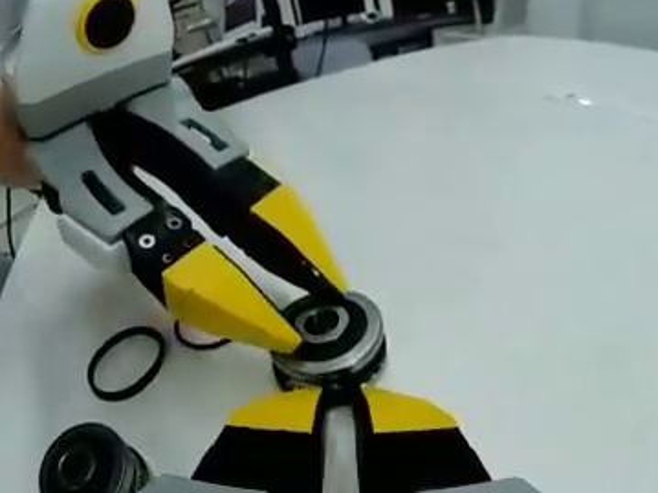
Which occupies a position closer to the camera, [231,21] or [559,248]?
[559,248]

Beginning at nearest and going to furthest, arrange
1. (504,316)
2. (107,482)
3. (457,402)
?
(107,482) < (457,402) < (504,316)

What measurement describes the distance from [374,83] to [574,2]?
72.66 inches

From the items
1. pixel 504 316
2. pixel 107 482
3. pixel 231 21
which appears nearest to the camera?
pixel 107 482

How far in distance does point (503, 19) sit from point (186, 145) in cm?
194.7

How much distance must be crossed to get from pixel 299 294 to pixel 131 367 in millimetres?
88

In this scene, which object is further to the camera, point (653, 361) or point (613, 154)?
point (613, 154)

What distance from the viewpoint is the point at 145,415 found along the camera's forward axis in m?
0.134

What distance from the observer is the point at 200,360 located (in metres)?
0.157

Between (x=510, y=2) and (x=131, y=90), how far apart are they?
2.028 metres

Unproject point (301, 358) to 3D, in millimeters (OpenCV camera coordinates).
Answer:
(-9, 38, 126)

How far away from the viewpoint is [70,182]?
116 mm

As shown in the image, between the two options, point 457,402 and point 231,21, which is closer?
point 457,402

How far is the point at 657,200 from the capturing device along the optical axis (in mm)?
173

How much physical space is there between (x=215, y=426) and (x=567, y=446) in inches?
4.65

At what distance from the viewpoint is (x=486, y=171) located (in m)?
0.246

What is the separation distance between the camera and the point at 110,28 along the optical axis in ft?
0.364

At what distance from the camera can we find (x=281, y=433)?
3.19 inches

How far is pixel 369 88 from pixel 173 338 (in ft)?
1.510

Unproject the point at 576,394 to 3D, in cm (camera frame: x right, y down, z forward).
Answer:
(8.2, 5.3, 10.5)

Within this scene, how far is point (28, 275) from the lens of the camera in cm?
24.8

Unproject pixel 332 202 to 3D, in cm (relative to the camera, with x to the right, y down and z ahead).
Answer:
(0.2, -2.8, 25.1)

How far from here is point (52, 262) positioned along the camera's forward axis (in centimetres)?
26.0
